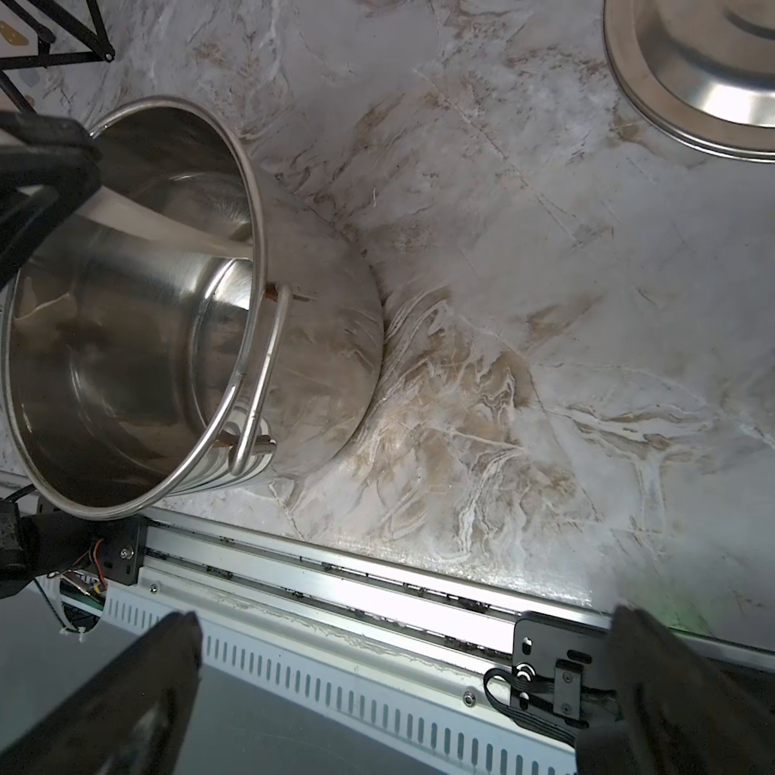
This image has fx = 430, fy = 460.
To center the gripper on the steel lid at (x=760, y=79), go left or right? Right.
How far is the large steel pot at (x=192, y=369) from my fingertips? 42.6 centimetres.
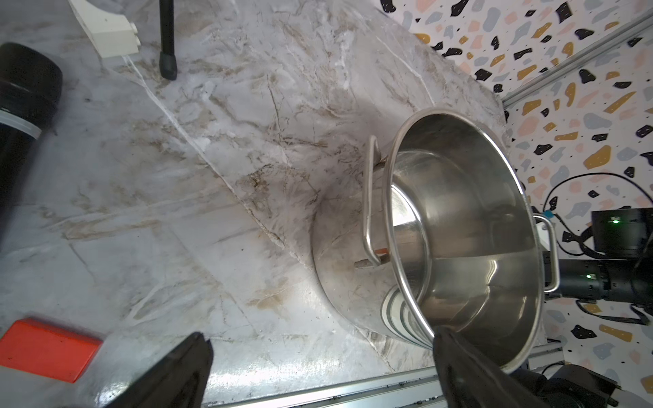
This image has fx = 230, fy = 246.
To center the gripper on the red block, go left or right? Left.
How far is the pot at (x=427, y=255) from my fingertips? 37.0 centimetres.
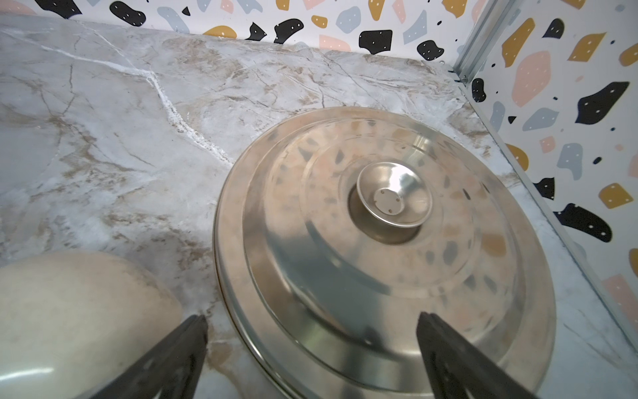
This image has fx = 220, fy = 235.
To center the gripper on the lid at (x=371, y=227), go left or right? Right.
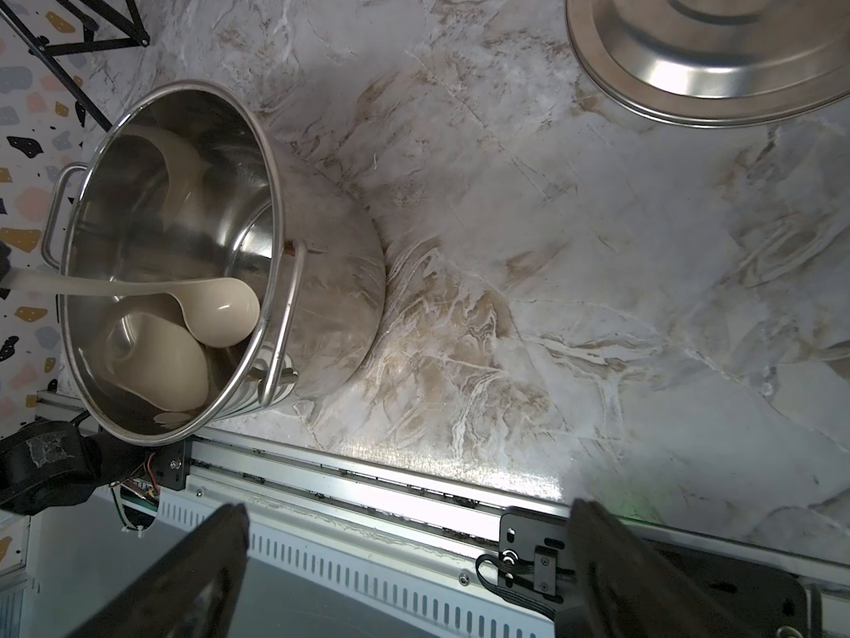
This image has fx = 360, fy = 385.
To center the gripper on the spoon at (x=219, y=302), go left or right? Left.
